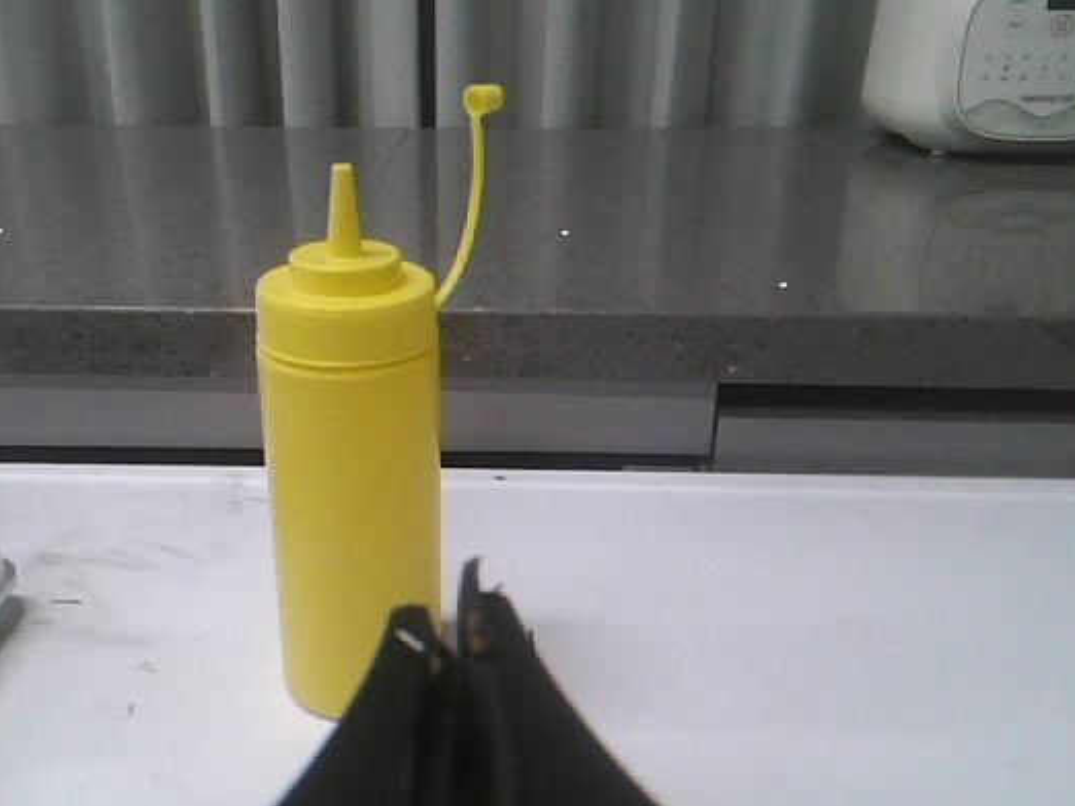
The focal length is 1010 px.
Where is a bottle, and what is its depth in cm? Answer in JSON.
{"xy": [351, 458], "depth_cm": 32.6}
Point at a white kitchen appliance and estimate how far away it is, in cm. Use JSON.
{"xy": [987, 36], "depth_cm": 77.6}
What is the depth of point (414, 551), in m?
0.352
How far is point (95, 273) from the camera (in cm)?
59.3
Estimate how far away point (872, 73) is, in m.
0.889
